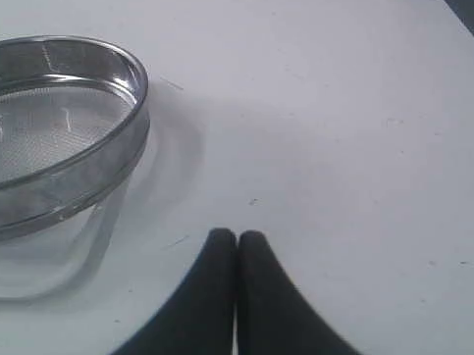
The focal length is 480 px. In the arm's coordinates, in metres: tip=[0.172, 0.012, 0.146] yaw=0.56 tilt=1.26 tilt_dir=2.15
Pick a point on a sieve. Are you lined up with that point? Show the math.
Sieve: at (27, 135)
Going straight down, the gripper lands: below the picture
Error right in the picture: about -0.180 m
Error up in the picture: about 0.253 m
Picture right, in the arm's axes = (cos(yaw), sin(yaw)) = (cos(0.56), sin(0.56)) = (0.847, 0.531)
Picture up, in the arm's axes = (-sin(yaw), cos(yaw)) = (-0.531, 0.847)
Move = error right * picture right + error up * picture up = -0.180 * (0.847, 0.531) + 0.253 * (-0.531, 0.847) = (-0.287, 0.119) m
Target = tip + move = (0.172, 0.012) + (-0.287, 0.119) = (-0.115, 0.131) m
Distance to move = sqrt((-0.287)^2 + 0.119^2) = 0.311 m
Lined up (within 0.02 m)? 0.311 >= 0.02, so no
